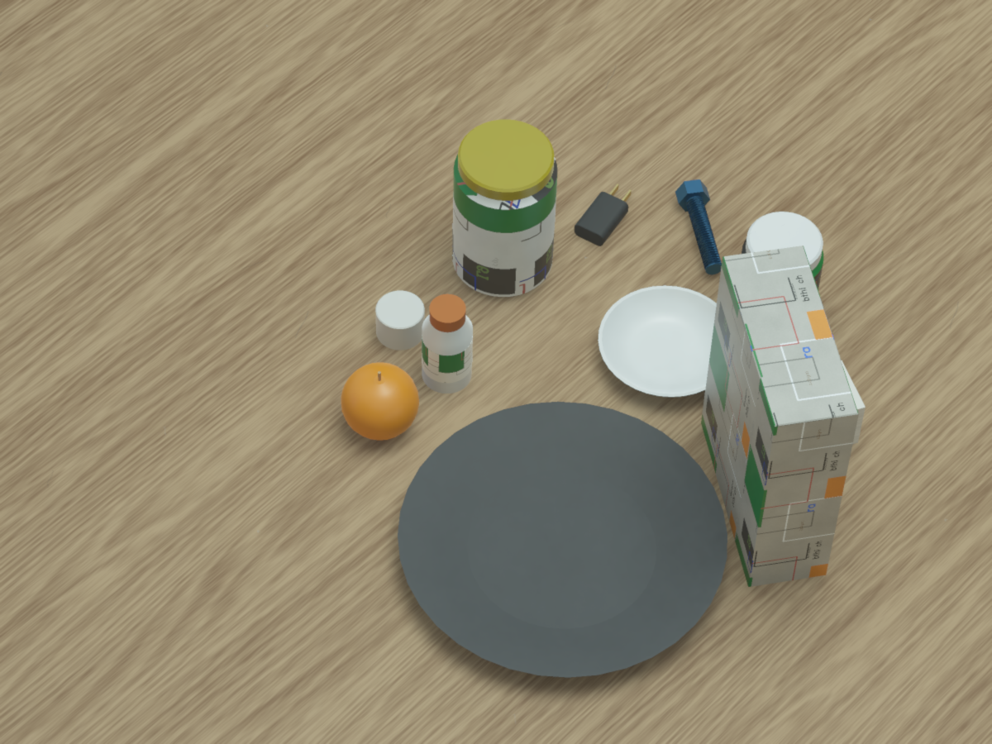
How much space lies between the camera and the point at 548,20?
2725 mm

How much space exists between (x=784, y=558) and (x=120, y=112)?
754 mm

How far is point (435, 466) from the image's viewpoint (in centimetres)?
239.5

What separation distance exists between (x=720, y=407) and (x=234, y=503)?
0.403 m

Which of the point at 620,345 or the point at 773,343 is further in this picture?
the point at 620,345

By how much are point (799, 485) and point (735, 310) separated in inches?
5.64

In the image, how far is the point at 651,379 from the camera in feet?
8.115

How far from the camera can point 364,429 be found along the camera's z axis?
2403mm

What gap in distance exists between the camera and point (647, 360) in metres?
2.485

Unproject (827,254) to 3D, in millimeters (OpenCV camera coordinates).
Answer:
(289, -103, 2564)

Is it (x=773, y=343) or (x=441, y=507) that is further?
(x=441, y=507)

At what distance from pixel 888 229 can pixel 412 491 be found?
0.511 m

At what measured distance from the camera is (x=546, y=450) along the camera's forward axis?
242.1 centimetres

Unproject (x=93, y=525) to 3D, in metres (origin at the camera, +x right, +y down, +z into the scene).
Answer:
(-0.326, 0.124, 2.379)

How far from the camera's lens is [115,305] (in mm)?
2514

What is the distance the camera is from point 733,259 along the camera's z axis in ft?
7.454

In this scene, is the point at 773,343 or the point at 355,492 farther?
the point at 355,492
